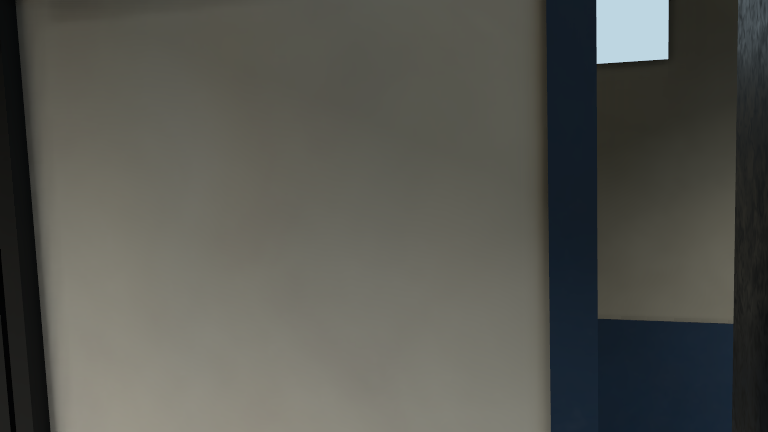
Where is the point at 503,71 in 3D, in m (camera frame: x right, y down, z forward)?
(0.130, -0.157, 0.739)

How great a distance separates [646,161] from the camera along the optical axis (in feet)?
8.56

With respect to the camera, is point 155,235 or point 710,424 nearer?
point 155,235

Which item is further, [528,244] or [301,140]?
[301,140]

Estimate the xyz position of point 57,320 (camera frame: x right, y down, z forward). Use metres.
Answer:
(-0.454, 0.145, 0.948)

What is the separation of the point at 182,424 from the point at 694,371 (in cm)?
228.2

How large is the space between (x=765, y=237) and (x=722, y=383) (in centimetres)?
172.2

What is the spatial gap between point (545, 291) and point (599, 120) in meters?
2.06

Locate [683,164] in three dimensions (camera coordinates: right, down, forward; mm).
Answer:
(1131, -195, 2573)

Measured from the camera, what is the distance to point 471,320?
30.59 inches

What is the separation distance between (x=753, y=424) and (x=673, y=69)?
5.490 ft

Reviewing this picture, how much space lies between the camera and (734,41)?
97.76 inches

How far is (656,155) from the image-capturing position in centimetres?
259.8

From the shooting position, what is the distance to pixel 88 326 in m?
0.93

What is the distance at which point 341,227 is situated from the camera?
0.81m

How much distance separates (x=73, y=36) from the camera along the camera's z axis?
89.4cm

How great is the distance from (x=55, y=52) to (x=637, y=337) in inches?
93.68

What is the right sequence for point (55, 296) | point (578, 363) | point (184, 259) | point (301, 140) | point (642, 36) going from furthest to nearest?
point (642, 36) > point (55, 296) > point (184, 259) > point (301, 140) > point (578, 363)

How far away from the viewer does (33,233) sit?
0.94 meters

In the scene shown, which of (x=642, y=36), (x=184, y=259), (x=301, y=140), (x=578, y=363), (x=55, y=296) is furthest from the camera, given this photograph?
(x=642, y=36)

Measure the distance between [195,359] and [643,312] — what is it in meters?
2.19

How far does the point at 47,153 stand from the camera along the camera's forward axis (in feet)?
3.03
